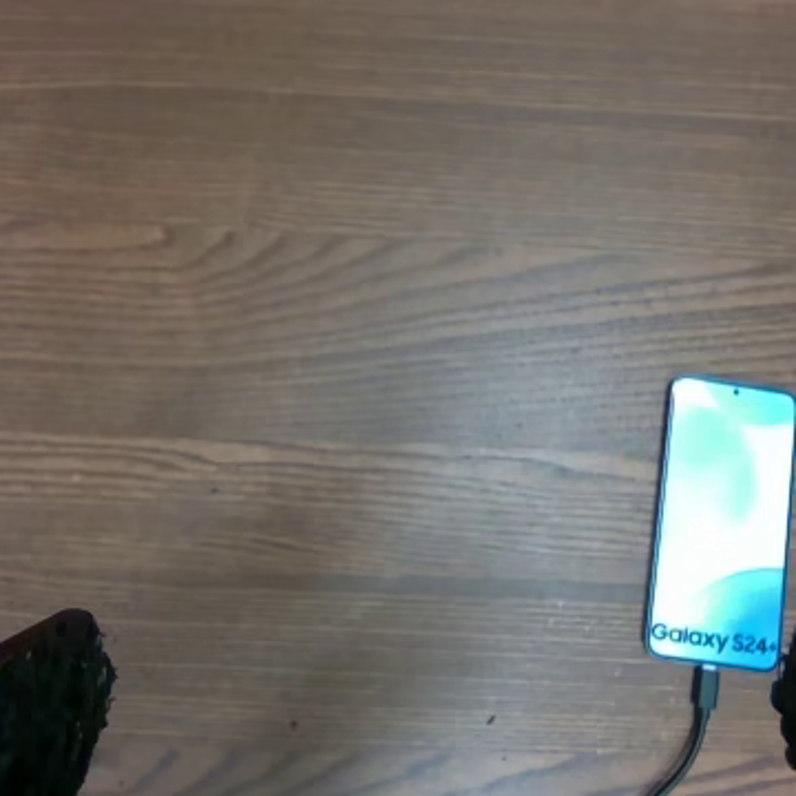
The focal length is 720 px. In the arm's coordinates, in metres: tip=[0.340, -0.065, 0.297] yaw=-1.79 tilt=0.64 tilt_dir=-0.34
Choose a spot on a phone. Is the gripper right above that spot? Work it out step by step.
Phone: at (717, 582)
Where the gripper would land: (406, 557)
Gap right in the picture ~ 0.171 m
Gap up in the picture ~ -0.013 m
Picture right, in the arm's axes = (cos(yaw), sin(yaw)) = (cos(-1.79), sin(-1.79)) = (-0.217, -0.976)
Picture up, in the arm's axes = (-sin(yaw), cos(yaw)) = (0.976, -0.217)
Move = gap right * picture right + gap up * picture up = 0.171 * (-0.217, -0.976) + (-0.013) * (0.976, -0.217) = (-0.050, -0.164) m
Target = tip + move = (0.340, -0.065) + (-0.050, -0.164) = (0.290, -0.229) m
Distance to move = sqrt((-0.050)**2 + (-0.164)**2) = 0.171 m
Lined up (within 0.02 m)? 0.171 >= 0.02, so no
